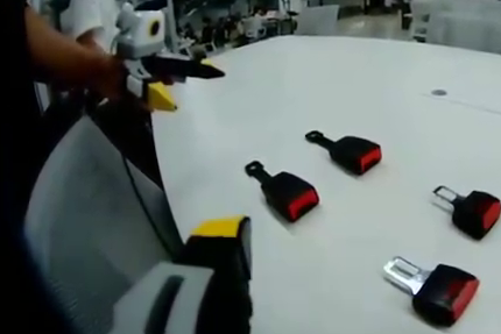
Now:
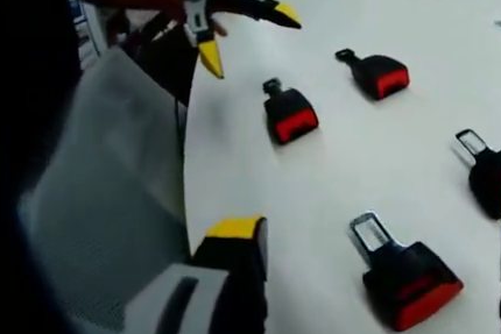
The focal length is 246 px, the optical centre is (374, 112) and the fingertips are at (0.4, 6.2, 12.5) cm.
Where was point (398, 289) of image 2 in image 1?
[439, 297]
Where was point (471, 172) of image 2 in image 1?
[453, 215]
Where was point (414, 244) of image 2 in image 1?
[437, 267]
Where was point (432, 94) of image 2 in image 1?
[403, 164]
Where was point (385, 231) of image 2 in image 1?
[412, 264]
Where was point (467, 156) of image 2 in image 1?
[446, 205]
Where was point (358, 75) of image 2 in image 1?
[336, 155]
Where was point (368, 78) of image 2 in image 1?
[348, 157]
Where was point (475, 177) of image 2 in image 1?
[457, 217]
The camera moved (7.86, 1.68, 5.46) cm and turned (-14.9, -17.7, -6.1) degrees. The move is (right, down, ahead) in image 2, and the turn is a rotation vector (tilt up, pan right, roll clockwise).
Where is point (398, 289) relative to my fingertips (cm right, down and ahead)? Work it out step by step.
Match in image 1: (439, 297)
Lens distortion: too large to triangulate
Depth by eye ~ 10.9 cm
Right of the camera ~ 1.3 cm
Down from the camera ~ 9.8 cm
Offset = (right, down, depth) - fingertips = (1.3, 9.8, 10.9) - (0.4, 6.2, 12.5) = (0.9, 3.6, -1.6) cm
Between the fingers? no
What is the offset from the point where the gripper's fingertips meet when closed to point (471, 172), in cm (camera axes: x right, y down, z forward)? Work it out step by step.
Match in image 1: (453, 215)
Lens distortion: significant, but it mostly cancels in the depth
Corrected for the turn = (453, 215) rotated by (14.9, 17.7, 6.1) degrees = (529, 167)
Disparity in x = 529 - 471 = 58 px
Pixels from centre = 529 - 374 = 155 px
Depth = (focal length * move right - pixels from centre * move ahead) / disparity = (246 * 7.86 - 155 * 5.46) / 58 = (1933.56 - 846.3) / 58 = 1087.26 / 58 = 18.7 cm
Right of the camera ~ 8.0 cm
Down from the camera ~ 5.0 cm
Offset = (right, down, depth) - fingertips = (8.0, 5.0, 18.7) - (0.4, 6.2, 12.5) = (7.6, -1.2, 6.2) cm
Between the fingers? no
